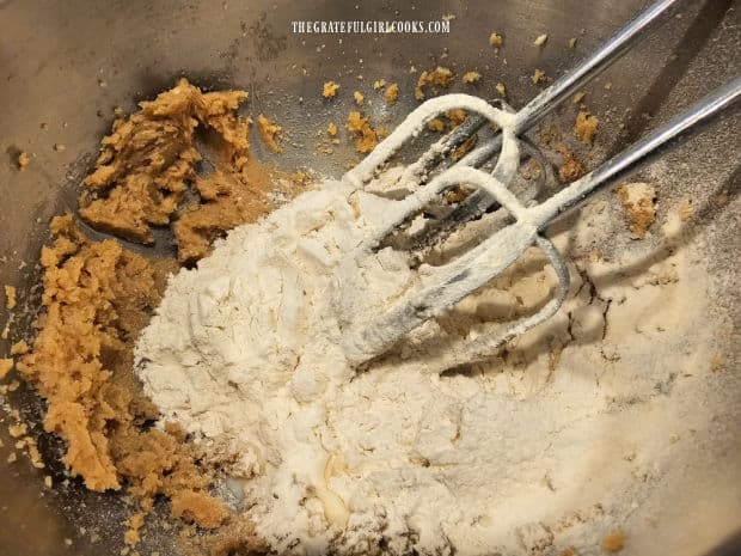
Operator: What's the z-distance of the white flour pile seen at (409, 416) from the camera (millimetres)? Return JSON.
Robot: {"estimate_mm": 301}
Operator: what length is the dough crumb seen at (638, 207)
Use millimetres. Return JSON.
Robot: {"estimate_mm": 18}
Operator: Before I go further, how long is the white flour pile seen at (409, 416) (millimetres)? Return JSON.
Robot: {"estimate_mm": 176}
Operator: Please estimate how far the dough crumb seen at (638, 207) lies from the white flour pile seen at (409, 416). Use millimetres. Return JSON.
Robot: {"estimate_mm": 100}
